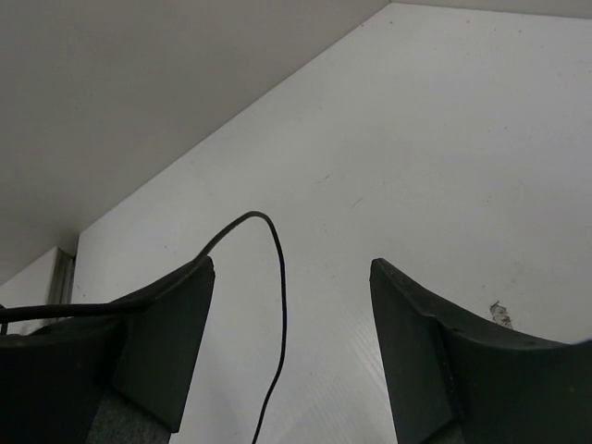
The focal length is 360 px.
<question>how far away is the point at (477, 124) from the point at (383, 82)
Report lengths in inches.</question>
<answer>~6.7 in</answer>
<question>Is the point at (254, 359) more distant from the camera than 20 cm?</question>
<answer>yes</answer>
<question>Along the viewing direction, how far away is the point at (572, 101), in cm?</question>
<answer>~31.8 cm</answer>
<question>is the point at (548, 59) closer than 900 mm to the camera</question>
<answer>yes</answer>
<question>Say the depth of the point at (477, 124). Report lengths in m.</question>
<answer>~0.353 m</answer>
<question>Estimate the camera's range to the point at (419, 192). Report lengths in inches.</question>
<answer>~13.1 in</answer>
